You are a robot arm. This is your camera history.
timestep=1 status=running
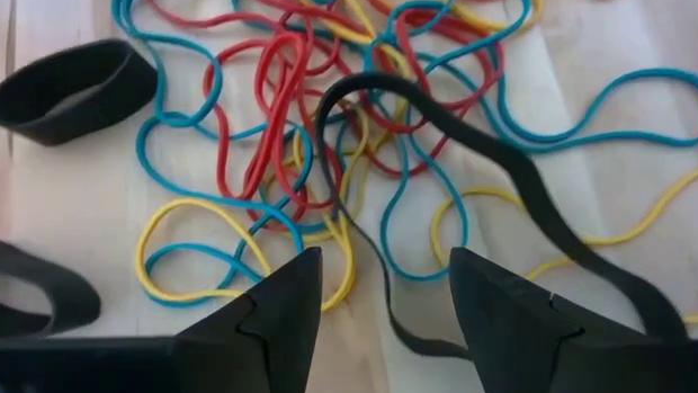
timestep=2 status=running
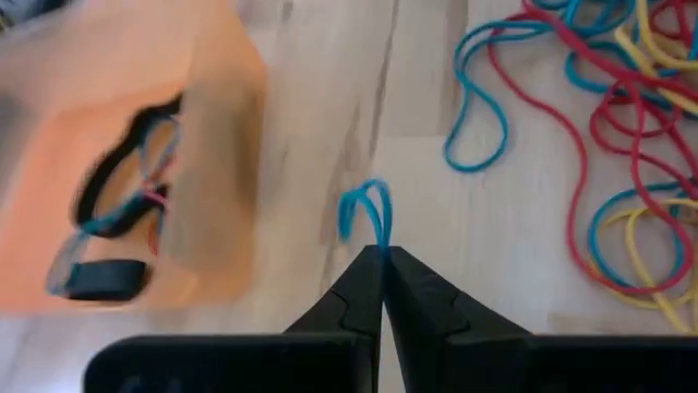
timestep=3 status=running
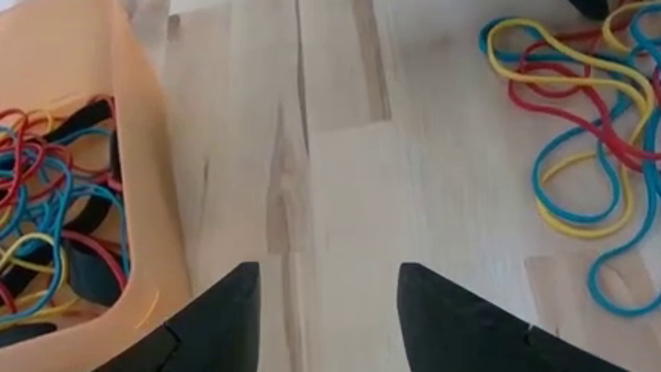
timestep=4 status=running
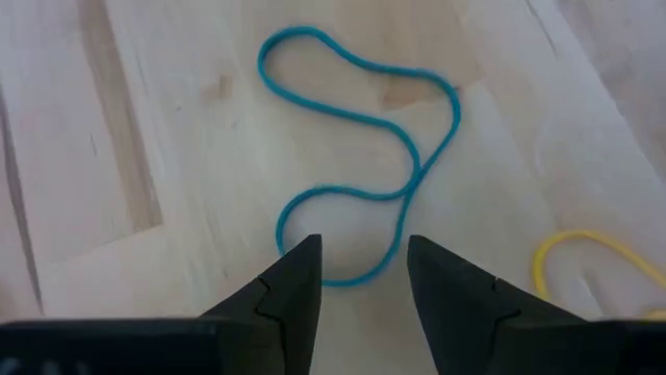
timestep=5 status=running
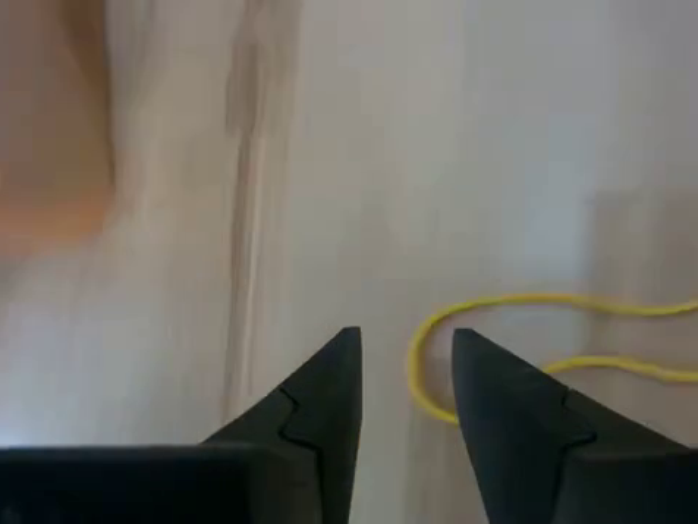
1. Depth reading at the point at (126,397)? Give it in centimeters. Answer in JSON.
{"estimate_cm": 14.6}
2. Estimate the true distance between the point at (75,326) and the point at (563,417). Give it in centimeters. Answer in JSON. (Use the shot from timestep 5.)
{"estimate_cm": 14.6}
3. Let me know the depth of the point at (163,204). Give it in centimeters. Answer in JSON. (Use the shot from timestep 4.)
{"estimate_cm": 11.4}
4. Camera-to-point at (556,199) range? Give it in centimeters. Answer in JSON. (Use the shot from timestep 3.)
{"estimate_cm": 21.8}
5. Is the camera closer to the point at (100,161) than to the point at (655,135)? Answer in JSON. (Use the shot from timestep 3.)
{"estimate": false}
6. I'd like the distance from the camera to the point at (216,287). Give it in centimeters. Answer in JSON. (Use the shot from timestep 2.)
{"estimate_cm": 16.8}
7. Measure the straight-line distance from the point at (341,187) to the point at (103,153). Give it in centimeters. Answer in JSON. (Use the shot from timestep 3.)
{"estimate_cm": 13.8}
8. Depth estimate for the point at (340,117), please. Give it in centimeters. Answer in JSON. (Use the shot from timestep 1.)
{"estimate_cm": 14.2}
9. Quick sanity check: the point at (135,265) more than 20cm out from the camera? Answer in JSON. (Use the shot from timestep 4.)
{"estimate": false}
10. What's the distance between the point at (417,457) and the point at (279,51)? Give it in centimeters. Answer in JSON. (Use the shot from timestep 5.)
{"estimate_cm": 12.4}
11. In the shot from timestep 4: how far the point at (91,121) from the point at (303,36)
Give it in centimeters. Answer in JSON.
{"estimate_cm": 8.4}
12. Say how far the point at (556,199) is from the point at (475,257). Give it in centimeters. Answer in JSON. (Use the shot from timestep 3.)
{"estimate_cm": 4.3}
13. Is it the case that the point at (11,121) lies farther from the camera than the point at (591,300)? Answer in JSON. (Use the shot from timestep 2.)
{"estimate": true}
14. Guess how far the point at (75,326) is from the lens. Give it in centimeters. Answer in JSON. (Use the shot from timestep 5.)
{"estimate_cm": 15.3}
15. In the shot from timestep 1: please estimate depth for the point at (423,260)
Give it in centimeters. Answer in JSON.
{"estimate_cm": 13.2}
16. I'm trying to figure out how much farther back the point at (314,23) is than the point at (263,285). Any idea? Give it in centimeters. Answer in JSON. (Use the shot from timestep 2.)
{"estimate_cm": 4.9}
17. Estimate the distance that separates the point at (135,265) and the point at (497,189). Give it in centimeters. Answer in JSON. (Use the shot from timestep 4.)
{"estimate_cm": 12.6}
